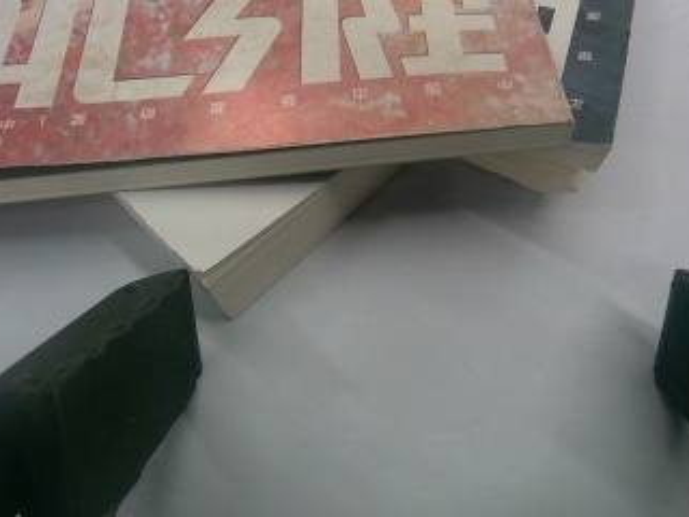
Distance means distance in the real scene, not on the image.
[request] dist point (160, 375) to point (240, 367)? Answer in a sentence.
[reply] The distance separating point (160, 375) and point (240, 367) is roughly 25 millimetres.
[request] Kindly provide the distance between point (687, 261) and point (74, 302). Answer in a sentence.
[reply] Measured point to point, point (687, 261) and point (74, 302) are 139 millimetres apart.
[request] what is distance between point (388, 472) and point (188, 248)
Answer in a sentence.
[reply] distance from point (388, 472) to point (188, 248) is roughly 55 millimetres
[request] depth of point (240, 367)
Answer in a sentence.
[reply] Point (240, 367) lies at roughly 98 millimetres from the camera.
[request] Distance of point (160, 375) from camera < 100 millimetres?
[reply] yes
